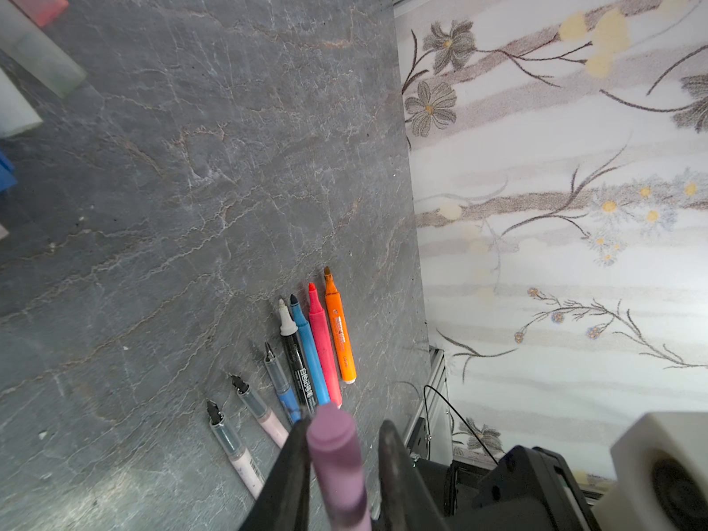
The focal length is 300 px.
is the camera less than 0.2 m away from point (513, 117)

no

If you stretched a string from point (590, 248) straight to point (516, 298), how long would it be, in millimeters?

152 mm

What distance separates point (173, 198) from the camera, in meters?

0.167 m

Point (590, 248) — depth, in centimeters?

55.9 cm

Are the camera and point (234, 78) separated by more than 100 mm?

yes

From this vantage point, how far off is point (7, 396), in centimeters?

10.9 cm

